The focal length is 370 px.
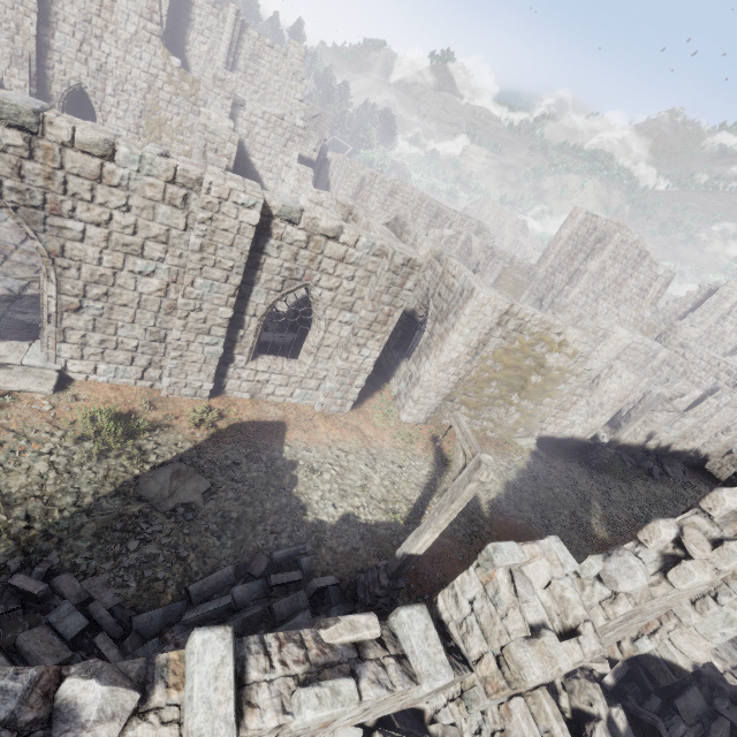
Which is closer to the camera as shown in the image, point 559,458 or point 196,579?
point 196,579

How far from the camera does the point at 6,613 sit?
561cm

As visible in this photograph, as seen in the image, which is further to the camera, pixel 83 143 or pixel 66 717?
pixel 83 143

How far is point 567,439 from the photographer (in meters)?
19.3

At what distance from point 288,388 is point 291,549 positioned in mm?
5664

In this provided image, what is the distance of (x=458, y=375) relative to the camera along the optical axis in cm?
1439

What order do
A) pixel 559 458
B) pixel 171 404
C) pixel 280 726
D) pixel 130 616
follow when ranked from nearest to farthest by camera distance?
1. pixel 280 726
2. pixel 130 616
3. pixel 171 404
4. pixel 559 458

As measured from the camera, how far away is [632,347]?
24250mm

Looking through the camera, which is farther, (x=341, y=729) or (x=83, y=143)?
(x=83, y=143)

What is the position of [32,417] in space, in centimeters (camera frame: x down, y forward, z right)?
(117, 880, -801)

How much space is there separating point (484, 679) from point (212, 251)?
9.66m

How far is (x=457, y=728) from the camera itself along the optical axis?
17.8 ft

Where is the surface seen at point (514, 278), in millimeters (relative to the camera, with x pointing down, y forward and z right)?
(-8824, 35969, 14219)

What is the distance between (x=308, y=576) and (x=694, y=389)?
22170 mm

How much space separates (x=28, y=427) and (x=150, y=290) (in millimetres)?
4156

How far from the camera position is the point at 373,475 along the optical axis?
39.1ft

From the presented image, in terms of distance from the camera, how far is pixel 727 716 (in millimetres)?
6762

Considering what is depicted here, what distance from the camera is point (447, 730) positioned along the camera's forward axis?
17.3 ft

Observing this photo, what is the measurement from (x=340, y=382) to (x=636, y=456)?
756 inches

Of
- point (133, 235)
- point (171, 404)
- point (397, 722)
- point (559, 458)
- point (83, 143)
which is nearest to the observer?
point (397, 722)

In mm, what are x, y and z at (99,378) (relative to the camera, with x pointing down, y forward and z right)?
(277, 10445, -7622)

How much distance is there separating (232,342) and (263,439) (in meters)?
3.08

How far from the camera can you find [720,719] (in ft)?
21.9
